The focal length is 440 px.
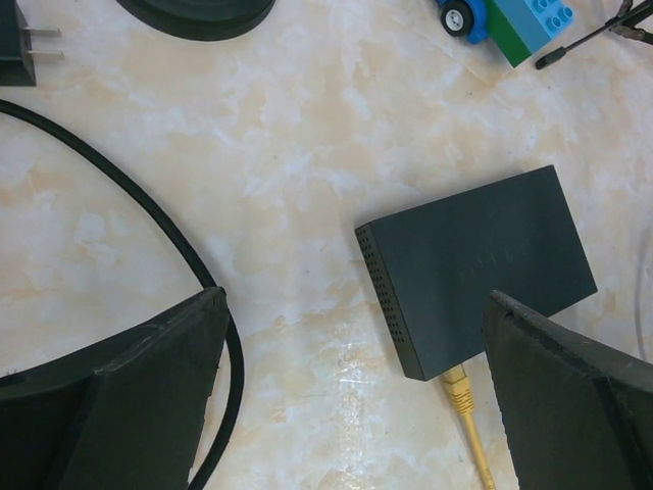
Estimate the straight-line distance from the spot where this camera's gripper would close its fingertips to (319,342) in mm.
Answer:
121

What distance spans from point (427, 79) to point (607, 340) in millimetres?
250

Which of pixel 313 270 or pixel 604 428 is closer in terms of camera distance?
pixel 604 428

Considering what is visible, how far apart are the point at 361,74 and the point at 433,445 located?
25.1cm

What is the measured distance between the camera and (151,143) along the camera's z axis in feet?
0.823

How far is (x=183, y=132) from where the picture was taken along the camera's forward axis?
258 mm

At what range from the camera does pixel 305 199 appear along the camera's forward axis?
275mm

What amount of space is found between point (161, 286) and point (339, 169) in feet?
0.420

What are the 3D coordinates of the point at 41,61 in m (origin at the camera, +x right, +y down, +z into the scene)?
(-0.151, -0.097, 0.239)

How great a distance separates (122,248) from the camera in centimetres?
23.7

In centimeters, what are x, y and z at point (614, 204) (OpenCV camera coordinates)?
(25.0, -3.5, 36.6)

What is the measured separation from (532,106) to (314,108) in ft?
0.623

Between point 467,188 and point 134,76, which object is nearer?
point 134,76

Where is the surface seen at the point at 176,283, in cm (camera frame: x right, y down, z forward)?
(-8.1, 2.1, 24.3)

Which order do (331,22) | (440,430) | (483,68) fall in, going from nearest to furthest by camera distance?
(440,430) < (331,22) < (483,68)

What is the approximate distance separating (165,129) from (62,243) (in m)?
0.082

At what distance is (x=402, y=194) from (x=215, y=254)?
0.423 feet

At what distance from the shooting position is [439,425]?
0.915ft

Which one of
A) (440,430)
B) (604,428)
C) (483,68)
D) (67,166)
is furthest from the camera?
(483,68)

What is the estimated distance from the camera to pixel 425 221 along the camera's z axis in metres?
0.271

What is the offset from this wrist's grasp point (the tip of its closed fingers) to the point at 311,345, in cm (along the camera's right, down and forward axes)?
(-1.7, 4.0, 11.2)

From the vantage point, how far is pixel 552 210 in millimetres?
307

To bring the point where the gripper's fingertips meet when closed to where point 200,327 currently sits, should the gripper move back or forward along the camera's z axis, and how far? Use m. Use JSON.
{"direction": "back", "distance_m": 0.022}

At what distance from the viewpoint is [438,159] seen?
313mm

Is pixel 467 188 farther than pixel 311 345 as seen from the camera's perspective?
Yes

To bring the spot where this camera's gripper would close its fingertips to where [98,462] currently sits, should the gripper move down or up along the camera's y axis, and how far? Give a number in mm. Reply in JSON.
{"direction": "down", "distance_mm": 19}

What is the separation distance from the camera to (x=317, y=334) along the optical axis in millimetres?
263
